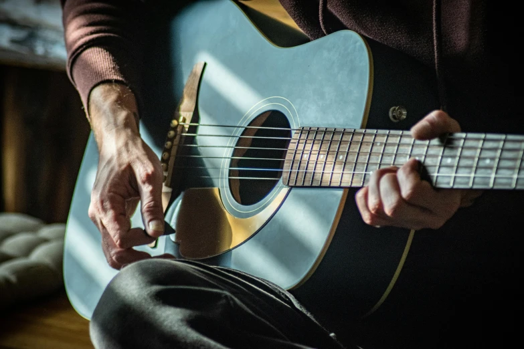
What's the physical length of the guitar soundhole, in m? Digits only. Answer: 0.100
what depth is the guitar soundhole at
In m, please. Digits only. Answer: 0.736
